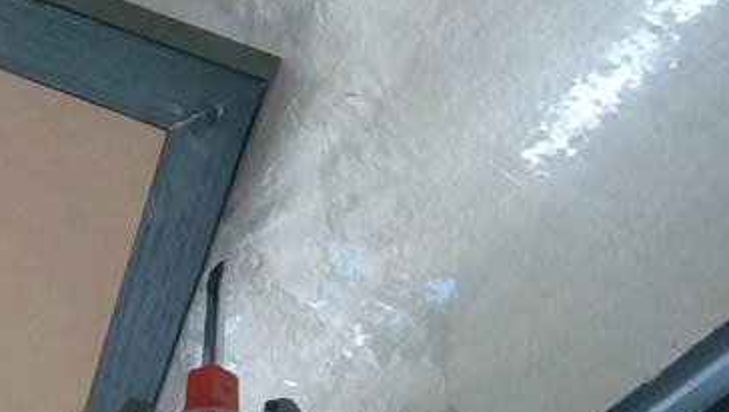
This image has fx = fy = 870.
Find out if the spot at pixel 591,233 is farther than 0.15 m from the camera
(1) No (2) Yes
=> 2
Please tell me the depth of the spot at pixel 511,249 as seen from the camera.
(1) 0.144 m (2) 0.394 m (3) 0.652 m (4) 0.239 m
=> 4
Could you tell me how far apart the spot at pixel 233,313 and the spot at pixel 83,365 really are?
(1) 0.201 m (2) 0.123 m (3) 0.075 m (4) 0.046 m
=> 4
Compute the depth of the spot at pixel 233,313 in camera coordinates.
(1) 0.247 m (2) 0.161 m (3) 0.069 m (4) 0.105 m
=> 1
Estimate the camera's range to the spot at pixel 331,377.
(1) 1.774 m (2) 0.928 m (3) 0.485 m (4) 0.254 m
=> 4
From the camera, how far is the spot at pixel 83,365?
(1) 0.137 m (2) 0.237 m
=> 2
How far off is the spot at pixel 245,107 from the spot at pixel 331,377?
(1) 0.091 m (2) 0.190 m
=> 1
